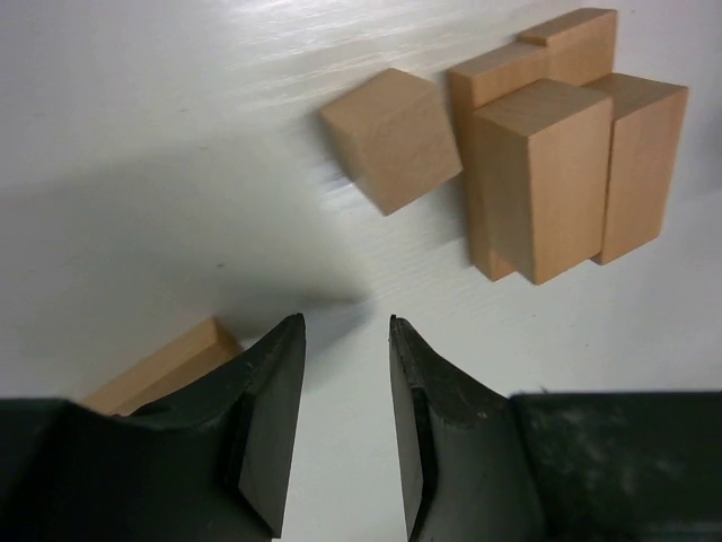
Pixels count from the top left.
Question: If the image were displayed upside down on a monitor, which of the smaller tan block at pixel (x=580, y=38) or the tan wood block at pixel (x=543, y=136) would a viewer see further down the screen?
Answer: the smaller tan block

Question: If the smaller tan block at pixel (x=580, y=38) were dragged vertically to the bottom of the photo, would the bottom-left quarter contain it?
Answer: no

